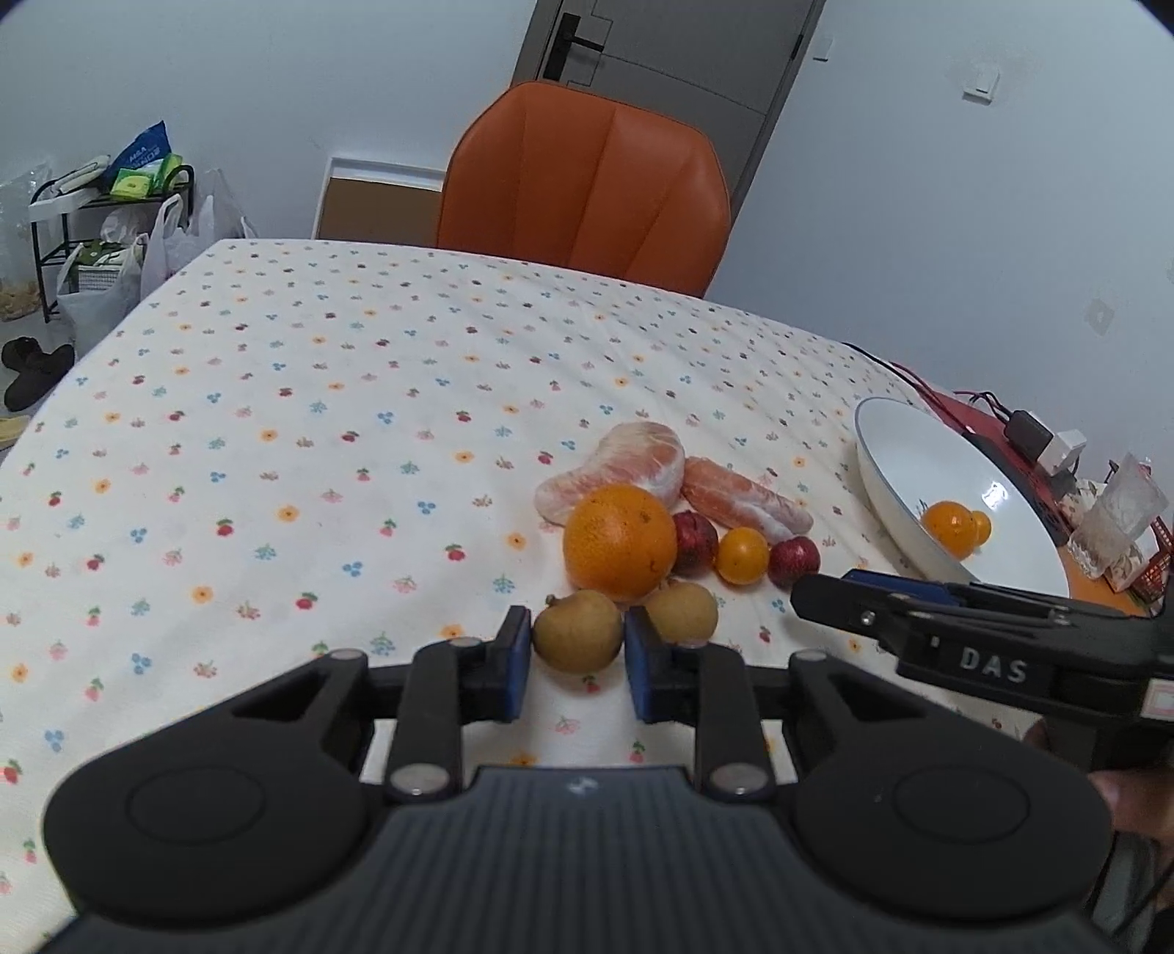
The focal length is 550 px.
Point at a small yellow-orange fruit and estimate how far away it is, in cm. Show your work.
Location: (743, 556)
Endpoints: (735, 586), (750, 528)
Apparent size = sqrt((750 - 735)^2 + (586 - 528)^2) = 60 px
True size ≈ 2.6 cm
Depth = focal length * true size / apparent size = 550 * 2.6 / 60 = 23.8 cm
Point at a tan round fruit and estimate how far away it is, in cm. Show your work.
Location: (577, 641)
Endpoints: (577, 592), (577, 675)
Apparent size = 675 - 592 = 83 px
True size ≈ 2.4 cm
Depth = focal length * true size / apparent size = 550 * 2.4 / 83 = 15.9 cm
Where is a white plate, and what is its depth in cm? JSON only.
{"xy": [892, 456], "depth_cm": 35.0}
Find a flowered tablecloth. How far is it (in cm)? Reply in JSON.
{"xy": [257, 441], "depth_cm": 20.6}
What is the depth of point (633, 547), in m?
0.182
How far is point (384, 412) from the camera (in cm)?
24.3
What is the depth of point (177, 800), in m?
0.045
